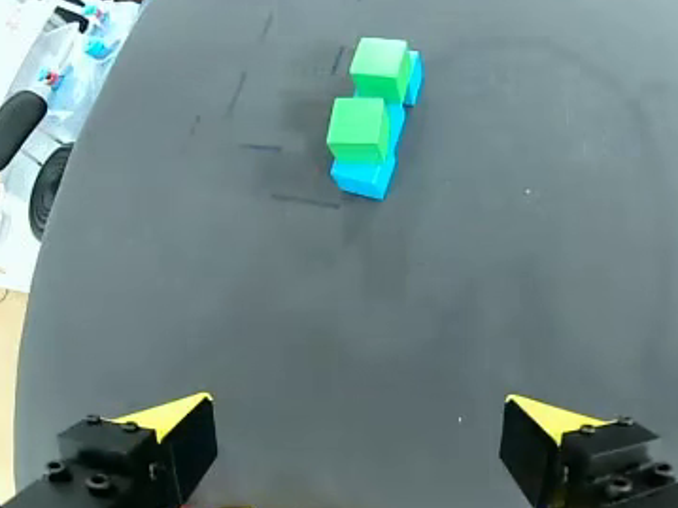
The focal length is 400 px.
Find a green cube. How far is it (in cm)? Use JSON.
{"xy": [357, 138], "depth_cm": 21.0}
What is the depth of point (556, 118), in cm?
24.6
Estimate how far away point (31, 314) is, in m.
0.33
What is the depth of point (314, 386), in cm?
24.8
